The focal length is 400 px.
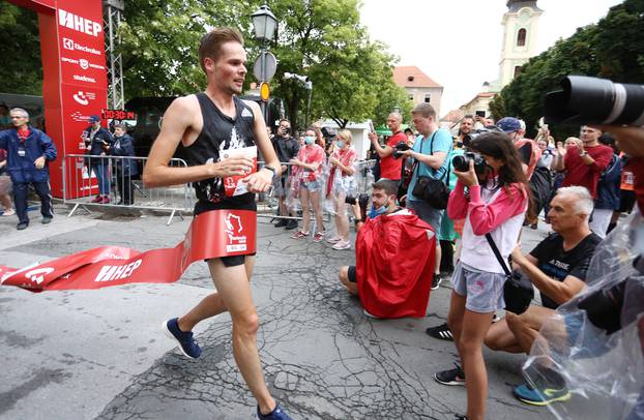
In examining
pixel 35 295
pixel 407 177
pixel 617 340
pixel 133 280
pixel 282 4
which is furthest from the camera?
pixel 282 4

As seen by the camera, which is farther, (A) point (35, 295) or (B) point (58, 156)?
(B) point (58, 156)

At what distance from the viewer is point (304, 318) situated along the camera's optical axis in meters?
3.71

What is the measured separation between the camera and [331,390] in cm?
263

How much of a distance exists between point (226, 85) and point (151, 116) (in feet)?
38.1

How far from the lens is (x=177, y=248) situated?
8.55 ft

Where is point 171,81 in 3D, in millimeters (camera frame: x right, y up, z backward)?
(-5157, 4413, -13609)

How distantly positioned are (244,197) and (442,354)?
82.9 inches

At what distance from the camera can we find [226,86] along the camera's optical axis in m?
2.19

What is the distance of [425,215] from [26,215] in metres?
6.56

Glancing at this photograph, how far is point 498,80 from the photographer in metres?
79.2

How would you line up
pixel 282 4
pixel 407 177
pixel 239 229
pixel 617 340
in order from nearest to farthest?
1. pixel 617 340
2. pixel 239 229
3. pixel 407 177
4. pixel 282 4

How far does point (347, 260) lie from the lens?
223 inches

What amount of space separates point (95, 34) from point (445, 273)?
32.2 feet

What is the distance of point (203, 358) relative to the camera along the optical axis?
2.93 metres

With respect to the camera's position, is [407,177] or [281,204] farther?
[281,204]

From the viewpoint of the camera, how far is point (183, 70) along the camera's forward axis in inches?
520

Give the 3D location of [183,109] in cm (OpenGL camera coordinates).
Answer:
(-72, 52, -207)

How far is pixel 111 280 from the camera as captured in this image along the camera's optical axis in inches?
109

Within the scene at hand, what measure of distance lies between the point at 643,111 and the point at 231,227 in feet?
5.88

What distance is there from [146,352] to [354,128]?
3091 cm

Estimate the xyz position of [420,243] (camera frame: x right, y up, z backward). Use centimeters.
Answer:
(93, -32, -373)

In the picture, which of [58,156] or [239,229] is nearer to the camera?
[239,229]
